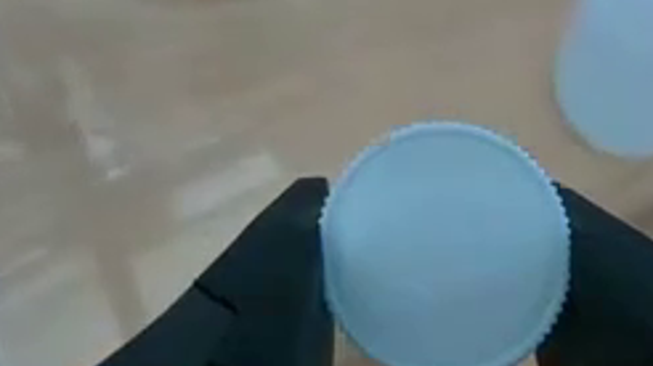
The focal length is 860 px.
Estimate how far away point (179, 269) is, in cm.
17.3
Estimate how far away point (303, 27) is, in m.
0.193
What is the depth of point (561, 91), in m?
0.181
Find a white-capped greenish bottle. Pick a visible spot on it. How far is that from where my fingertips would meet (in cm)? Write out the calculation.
Where the fingertips would meet: at (435, 228), depth ≈ 11.0 cm
White-capped greenish bottle: at (444, 255), depth ≈ 8.8 cm
Forward = object depth − fingertip depth = 8.8 − 11.0 = -2.2 cm
Right of the fingertips ≈ -0.1 cm
Down from the fingertips ≈ -0.1 cm
Straight-line distance = √(forward² + right² + down²) = √((-2.2)² + (-0.1)² + (-0.1)²) = 2.2 cm
